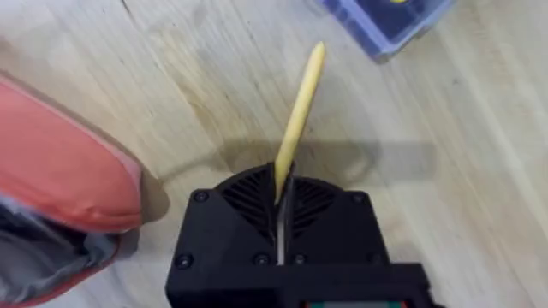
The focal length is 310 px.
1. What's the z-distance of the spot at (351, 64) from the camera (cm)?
About 22.8 cm
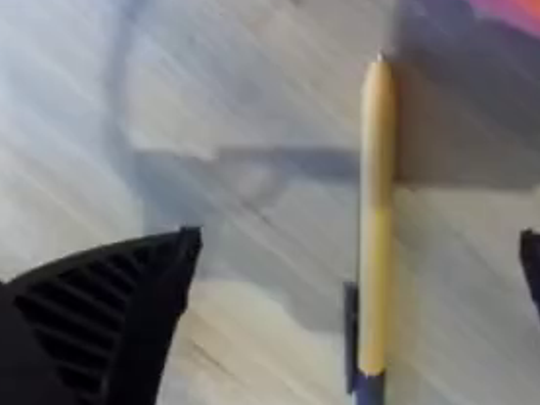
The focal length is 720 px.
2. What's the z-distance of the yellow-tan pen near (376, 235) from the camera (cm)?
About 23.5 cm
